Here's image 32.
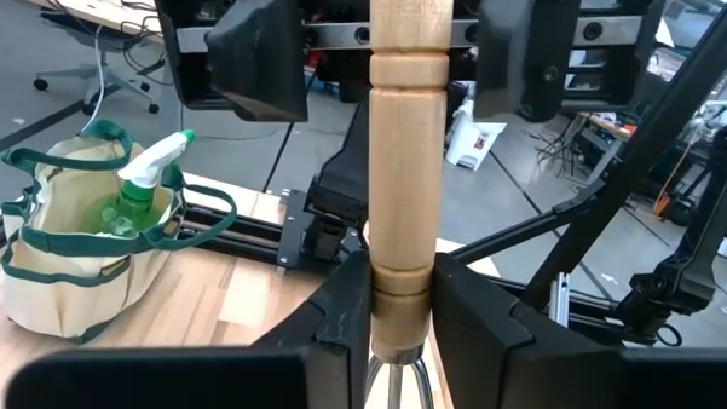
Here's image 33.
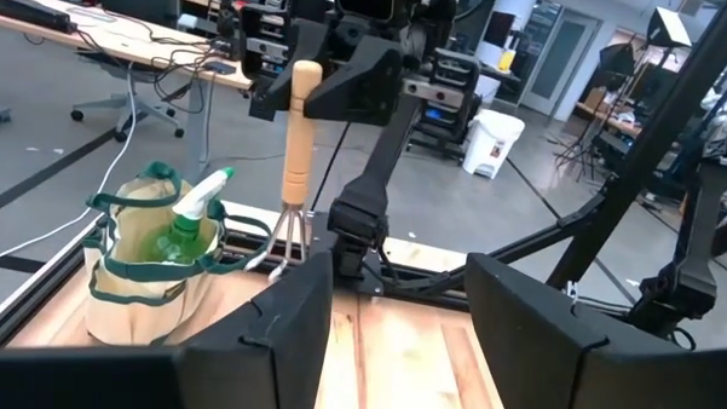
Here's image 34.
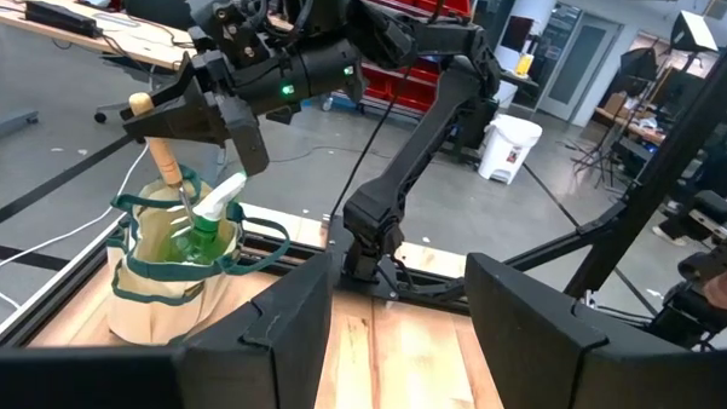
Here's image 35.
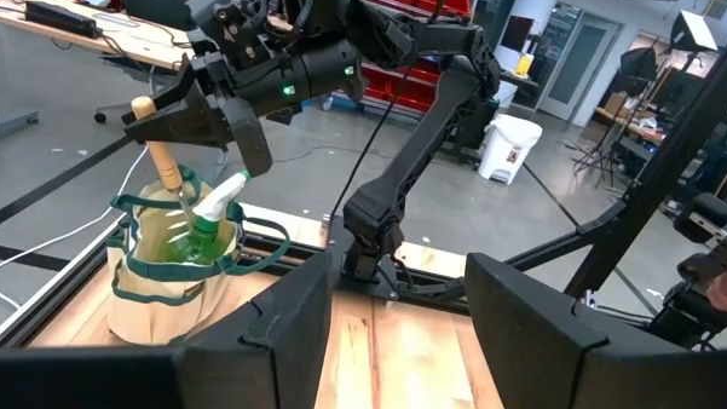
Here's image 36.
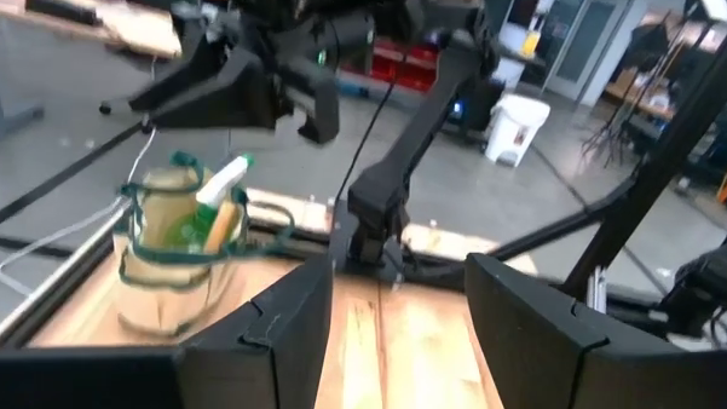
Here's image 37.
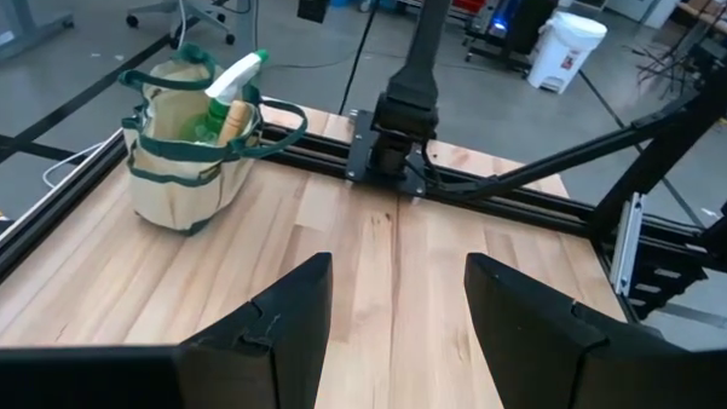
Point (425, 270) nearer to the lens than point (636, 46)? Yes.
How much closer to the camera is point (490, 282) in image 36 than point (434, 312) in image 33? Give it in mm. 561
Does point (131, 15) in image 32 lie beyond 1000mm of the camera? Yes.
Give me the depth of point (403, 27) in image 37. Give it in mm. 3963
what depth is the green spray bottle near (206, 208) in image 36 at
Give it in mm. 479
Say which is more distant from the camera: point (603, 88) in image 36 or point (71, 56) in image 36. point (603, 88) in image 36
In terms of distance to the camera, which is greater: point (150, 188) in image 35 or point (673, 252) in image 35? point (673, 252) in image 35
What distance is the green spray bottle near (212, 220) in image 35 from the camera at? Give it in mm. 480
